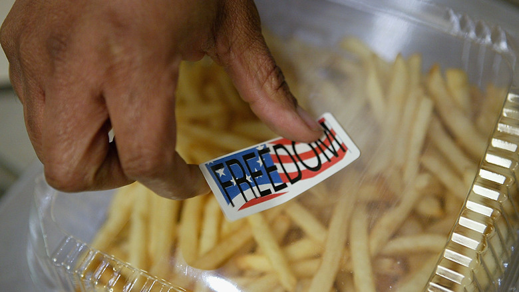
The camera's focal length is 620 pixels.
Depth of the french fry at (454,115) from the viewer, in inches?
about 12 inches
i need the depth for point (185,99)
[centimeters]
about 31 centimeters
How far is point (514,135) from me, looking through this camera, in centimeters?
about 30 centimeters
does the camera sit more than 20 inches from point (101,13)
no
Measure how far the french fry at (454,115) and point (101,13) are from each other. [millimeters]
about 172 millimeters
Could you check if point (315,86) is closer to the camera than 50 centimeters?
yes
